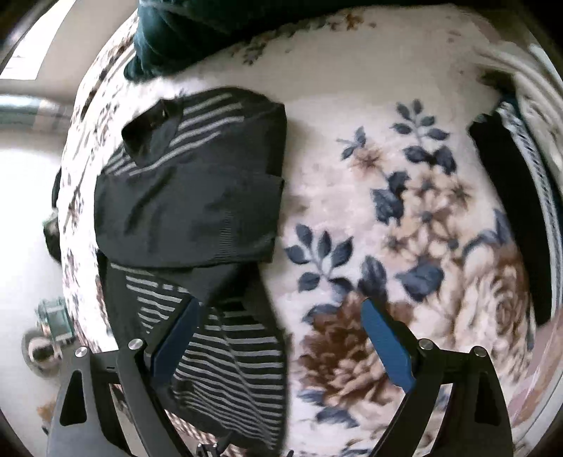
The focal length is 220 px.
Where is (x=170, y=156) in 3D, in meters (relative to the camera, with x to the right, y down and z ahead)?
(-0.169, -0.124, 0.287)

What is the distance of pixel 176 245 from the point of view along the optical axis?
0.933ft

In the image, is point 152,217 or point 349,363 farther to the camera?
point 152,217

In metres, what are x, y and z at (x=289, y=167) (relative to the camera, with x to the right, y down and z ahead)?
(0.011, -0.078, 0.233)

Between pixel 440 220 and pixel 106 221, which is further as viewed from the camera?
pixel 106 221

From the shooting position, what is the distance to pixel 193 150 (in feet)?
0.875

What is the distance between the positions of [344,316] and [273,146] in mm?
206

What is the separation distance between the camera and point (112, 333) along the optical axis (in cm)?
44.7

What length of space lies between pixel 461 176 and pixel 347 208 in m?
0.139

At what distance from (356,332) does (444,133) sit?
24.5 centimetres

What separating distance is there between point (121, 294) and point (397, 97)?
629 millimetres

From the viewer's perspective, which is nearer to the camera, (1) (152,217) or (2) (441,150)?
(2) (441,150)

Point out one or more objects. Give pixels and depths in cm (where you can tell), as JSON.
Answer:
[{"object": "floral blanket", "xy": [387, 197], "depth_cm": 19.9}, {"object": "dark teal garment", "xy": [197, 32]}, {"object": "floor", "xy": [28, 218]}]

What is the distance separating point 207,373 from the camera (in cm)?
29.6

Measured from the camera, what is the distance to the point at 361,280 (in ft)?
0.702

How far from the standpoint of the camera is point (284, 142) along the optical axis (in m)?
0.229

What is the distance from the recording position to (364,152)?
0.202m

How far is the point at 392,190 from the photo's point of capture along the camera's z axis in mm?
196
